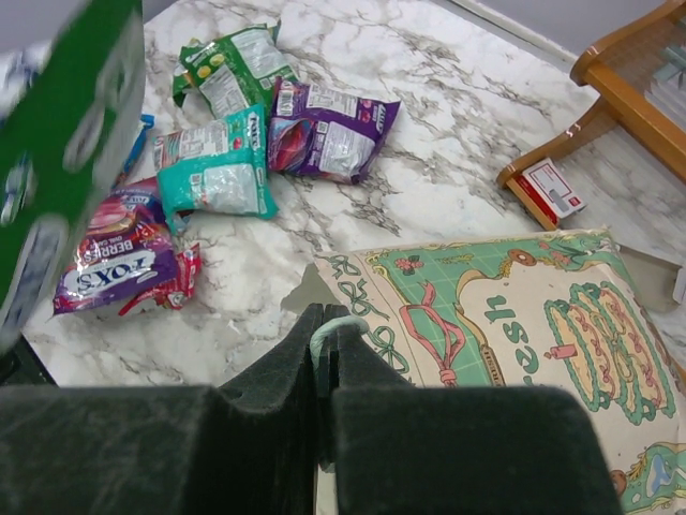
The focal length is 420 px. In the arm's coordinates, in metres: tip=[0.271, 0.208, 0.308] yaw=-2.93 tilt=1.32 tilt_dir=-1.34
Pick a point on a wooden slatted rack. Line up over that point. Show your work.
Wooden slatted rack: pixel (632, 82)
Spot straight below the gripper: (362, 404)
Gap right in the image ≈ 0.241 m
Gap up in the image ≈ 0.230 m
Image right, in the arm's axes = (cos(yaw), sin(yaw)) = (cos(-2.93), sin(-2.93)) = (-0.978, -0.210)
Image up, in the arm's axes = (-sin(yaw), cos(yaw)) = (0.210, -0.978)
Move = gap right · image right + gap up · image up = 0.241 · (-0.978, -0.210) + 0.230 · (0.210, -0.978) = (-0.187, -0.276) m
Target = tip + move = (0.271, 0.208) + (-0.187, -0.276) = (0.084, -0.068) m
Length of the move = √((-0.187)² + (-0.276)²) = 0.333 m
Lined up before moving (within 0.02 m)? 0.333 ≥ 0.02, so no
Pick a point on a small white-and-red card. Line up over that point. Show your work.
Small white-and-red card: pixel (552, 187)
Spot straight below the gripper: (362, 404)
Gap right in the image ≈ 0.217 m
Gap up in the image ≈ 0.215 m
Image right, in the arm's axes = (cos(yaw), sin(yaw)) = (cos(-2.93), sin(-2.93)) = (-0.978, -0.210)
Image up, in the arm's axes = (-sin(yaw), cos(yaw)) = (0.210, -0.978)
Move = gap right · image right + gap up · image up = 0.217 · (-0.978, -0.210) + 0.215 · (0.210, -0.978) = (-0.167, -0.256) m
Target = tip + move = (0.271, 0.208) + (-0.167, -0.256) = (0.104, -0.048) m
Length of the move = √((-0.167)² + (-0.256)²) = 0.306 m
Lined up before moving (within 0.02 m)? 0.306 ≥ 0.02, so no
